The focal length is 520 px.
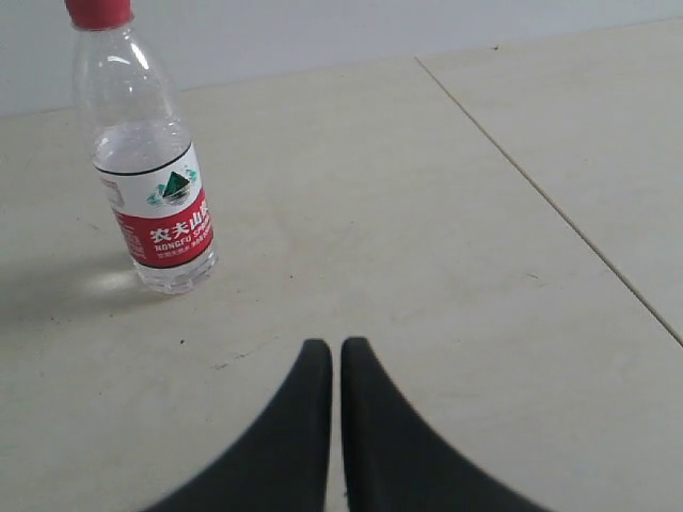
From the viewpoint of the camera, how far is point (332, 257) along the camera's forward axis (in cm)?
45.1

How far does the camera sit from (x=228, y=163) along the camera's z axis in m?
0.54

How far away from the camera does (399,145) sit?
1.864 ft

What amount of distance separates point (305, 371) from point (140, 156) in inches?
10.56

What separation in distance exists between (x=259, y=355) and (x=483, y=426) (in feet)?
0.53

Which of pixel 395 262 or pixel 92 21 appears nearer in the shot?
pixel 92 21

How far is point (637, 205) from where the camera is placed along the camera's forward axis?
0.50 metres

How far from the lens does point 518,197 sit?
507 millimetres

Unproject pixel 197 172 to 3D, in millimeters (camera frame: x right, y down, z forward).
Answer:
(-100, -43, 371)

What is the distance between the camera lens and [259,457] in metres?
0.07

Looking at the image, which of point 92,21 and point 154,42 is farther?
point 154,42

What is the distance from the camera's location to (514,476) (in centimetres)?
32.2

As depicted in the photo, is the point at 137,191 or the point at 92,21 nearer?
the point at 92,21

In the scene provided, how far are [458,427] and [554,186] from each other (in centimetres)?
28.1

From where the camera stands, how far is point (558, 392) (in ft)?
1.19

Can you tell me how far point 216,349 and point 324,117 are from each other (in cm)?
31.9

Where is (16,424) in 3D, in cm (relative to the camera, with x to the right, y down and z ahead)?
(-21.0, 12.3, 34.4)
